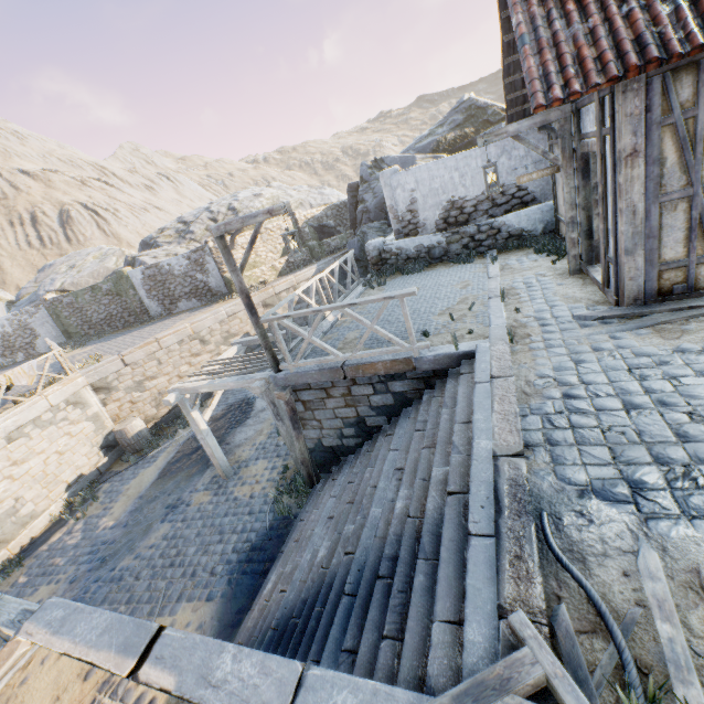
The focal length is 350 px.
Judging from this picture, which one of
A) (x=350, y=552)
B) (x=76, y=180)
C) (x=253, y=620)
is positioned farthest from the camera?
(x=76, y=180)

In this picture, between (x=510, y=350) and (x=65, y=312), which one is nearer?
(x=510, y=350)

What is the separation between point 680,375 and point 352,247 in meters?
18.4

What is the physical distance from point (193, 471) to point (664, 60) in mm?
13025

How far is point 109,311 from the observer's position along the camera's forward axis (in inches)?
858

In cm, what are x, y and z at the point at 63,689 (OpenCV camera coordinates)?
(-224, 262, 275)

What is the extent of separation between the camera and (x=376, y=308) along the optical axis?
9.22 metres

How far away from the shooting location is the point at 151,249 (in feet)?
88.1

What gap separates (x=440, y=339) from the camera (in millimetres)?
6307

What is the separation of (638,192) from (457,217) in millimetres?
7130

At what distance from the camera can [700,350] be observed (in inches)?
155

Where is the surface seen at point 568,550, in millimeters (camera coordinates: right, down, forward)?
(1537, 1401, 2500)

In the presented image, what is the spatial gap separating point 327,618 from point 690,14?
25.1 feet

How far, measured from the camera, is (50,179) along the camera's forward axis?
2102 inches

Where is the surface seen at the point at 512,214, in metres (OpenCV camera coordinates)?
(4.61, -3.94, 10.11)

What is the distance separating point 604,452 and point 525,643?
1876 millimetres

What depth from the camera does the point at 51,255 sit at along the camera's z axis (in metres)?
43.0

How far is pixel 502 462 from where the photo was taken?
330cm

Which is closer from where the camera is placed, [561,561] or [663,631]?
[663,631]

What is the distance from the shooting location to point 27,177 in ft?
175

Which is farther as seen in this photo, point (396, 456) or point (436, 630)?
point (396, 456)

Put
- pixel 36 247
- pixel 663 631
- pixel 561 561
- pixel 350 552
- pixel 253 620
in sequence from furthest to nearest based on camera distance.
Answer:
pixel 36 247 > pixel 253 620 > pixel 350 552 > pixel 561 561 > pixel 663 631

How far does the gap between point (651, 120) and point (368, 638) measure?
20.7 feet
